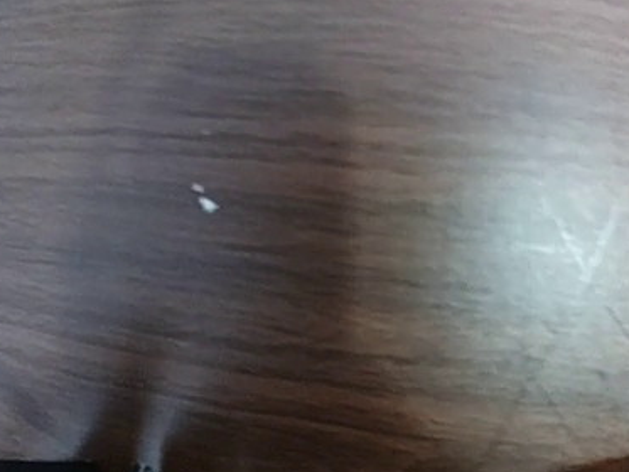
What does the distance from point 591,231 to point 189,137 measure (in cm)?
7.3

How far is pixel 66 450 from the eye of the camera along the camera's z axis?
10.8cm

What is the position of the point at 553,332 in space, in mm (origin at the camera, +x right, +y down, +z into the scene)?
(41, 17, 91)

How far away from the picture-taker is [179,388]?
0.337 feet

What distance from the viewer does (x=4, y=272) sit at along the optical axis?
10.9cm

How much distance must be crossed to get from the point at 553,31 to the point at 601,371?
0.06 meters

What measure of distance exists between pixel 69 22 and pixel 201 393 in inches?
3.06

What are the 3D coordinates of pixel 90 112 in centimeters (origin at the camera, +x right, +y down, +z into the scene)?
(-4.4, -2.4, 10.4)

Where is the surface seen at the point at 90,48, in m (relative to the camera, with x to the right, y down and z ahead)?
(-0.046, -0.036, 0.103)

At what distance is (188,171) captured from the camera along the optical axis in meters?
0.10

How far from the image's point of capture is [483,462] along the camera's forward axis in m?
0.09

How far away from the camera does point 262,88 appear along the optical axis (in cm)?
9.7

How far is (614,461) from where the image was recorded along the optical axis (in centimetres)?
8.9

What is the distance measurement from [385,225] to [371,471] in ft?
0.15

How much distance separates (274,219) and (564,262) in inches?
1.99

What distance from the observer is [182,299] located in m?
0.10

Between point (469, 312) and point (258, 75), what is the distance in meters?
0.06

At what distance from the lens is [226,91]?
9.9 centimetres
